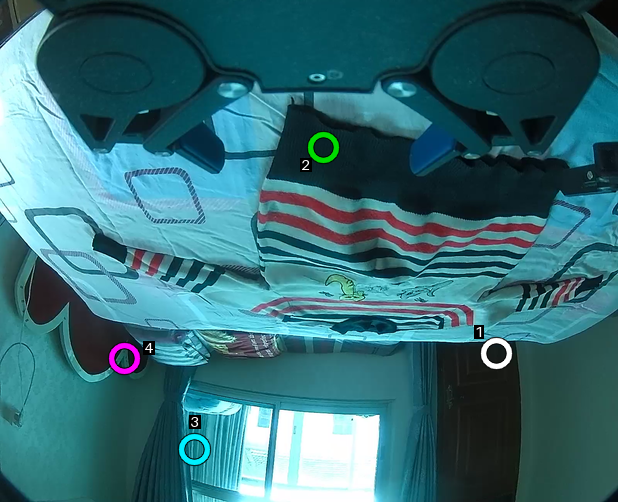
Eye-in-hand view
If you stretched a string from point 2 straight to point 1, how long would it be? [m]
The actual distance between point 2 and point 1 is close to 2.59 m.

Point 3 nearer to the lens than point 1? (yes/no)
no

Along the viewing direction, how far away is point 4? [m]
The camera sees point 4 at a depth of 1.67 m.

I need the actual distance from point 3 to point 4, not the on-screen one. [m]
The segment joining point 3 and point 4 has a length of 1.94 m.

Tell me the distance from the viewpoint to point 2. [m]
Looking through the camera, point 2 is about 0.28 m away.

